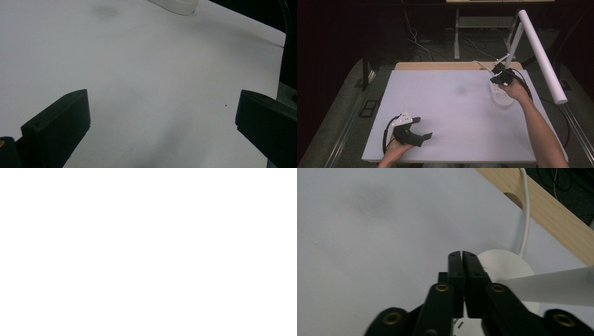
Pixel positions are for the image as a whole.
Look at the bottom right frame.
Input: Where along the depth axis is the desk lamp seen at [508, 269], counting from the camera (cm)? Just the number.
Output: 18.9
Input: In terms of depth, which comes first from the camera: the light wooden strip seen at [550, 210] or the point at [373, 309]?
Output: point at [373, 309]
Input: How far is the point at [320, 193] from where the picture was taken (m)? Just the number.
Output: 0.203
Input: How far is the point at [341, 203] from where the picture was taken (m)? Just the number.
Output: 0.204
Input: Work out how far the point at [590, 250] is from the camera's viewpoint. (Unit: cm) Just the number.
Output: 27.7
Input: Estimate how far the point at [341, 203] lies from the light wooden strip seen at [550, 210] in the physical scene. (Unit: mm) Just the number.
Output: 353
